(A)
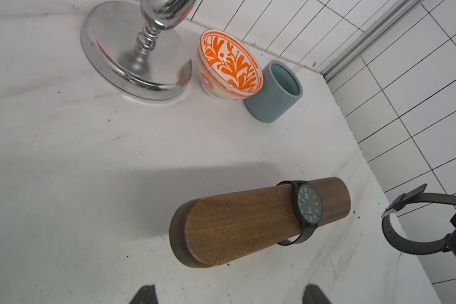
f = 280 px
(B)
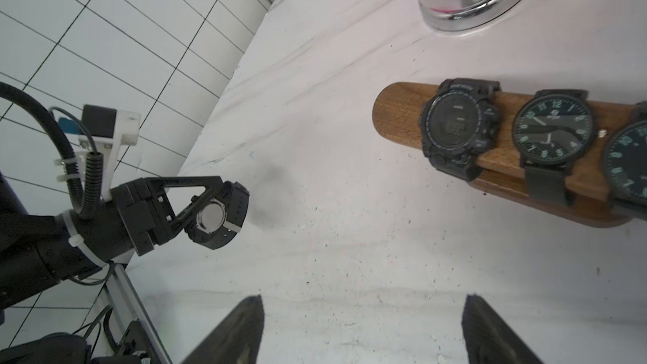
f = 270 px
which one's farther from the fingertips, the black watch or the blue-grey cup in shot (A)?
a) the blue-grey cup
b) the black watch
a
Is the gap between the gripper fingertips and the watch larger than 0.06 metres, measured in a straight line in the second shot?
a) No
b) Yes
b
